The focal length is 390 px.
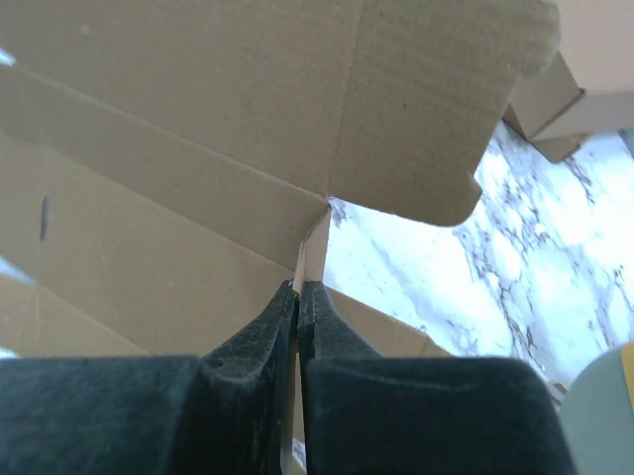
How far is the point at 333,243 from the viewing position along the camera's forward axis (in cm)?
31.3

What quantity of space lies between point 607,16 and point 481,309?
25.9 cm

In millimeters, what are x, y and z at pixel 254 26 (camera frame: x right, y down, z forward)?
(-21, -71, 128)

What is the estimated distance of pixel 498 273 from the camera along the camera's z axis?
32.8cm

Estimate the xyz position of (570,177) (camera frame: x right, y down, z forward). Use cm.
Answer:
(24.4, -6.0, 37.6)

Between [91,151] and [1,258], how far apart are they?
125 mm

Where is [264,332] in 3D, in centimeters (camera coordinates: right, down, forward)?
(-1.3, 2.2, 9.3)

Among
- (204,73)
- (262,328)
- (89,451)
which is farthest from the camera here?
(204,73)

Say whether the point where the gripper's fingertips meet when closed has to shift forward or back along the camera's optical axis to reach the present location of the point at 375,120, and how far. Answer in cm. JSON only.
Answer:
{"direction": "back", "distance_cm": 2.4}

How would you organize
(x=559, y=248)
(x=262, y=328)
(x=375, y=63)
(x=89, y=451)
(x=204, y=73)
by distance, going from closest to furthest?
1. (x=89, y=451)
2. (x=262, y=328)
3. (x=375, y=63)
4. (x=204, y=73)
5. (x=559, y=248)

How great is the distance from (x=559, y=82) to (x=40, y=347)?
16.35 inches

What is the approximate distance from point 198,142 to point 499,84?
115mm

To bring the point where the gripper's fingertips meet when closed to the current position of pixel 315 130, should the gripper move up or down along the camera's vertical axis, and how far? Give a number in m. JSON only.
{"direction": "up", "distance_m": 0.056}

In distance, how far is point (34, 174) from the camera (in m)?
0.220

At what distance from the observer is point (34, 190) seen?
224 mm

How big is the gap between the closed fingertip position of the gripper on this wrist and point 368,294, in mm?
163

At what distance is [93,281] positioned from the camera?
0.230 metres

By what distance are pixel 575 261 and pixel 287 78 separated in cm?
32.9

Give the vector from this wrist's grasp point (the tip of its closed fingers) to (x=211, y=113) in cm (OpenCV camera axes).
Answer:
(-3.5, -6.8, 0.3)

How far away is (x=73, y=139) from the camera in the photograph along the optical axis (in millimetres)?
198

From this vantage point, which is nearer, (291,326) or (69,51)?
(291,326)

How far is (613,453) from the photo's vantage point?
21.7 centimetres

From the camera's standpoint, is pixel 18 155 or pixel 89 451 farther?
pixel 18 155

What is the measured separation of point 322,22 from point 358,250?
0.213m

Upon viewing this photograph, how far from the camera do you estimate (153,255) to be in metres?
0.207

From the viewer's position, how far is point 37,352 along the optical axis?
0.251 meters

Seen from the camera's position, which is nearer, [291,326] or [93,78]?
[291,326]
